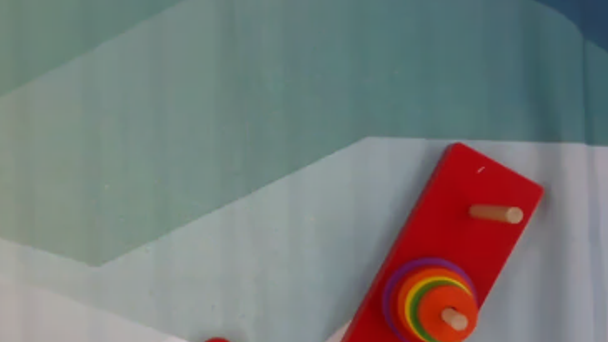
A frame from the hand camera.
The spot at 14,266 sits 435 millimetres from the camera.
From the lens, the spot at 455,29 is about 462 millimetres away.
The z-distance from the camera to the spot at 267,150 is 451 millimetres.
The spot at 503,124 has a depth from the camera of 465 millimetres.
